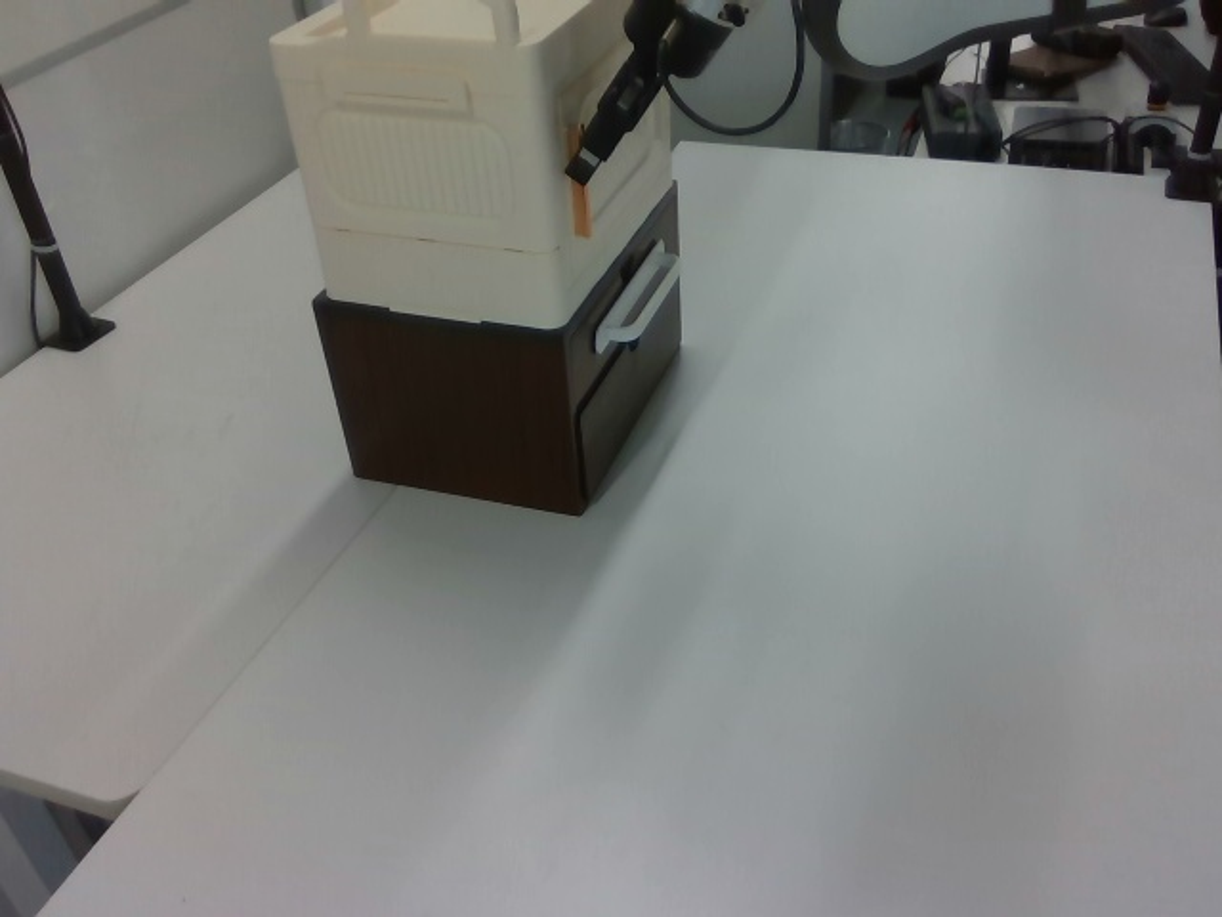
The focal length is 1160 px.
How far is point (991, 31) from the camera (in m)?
0.748
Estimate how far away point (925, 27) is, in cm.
73.8
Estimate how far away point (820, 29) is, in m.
0.761
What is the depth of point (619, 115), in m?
0.882
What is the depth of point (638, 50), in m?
0.877
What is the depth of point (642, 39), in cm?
87.2
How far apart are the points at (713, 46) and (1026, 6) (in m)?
0.233
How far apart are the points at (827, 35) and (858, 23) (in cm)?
2.5
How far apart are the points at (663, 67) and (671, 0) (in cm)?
4.7
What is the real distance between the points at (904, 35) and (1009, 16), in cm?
6.8
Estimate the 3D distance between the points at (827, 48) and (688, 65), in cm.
14.2
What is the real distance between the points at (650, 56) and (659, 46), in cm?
1.1
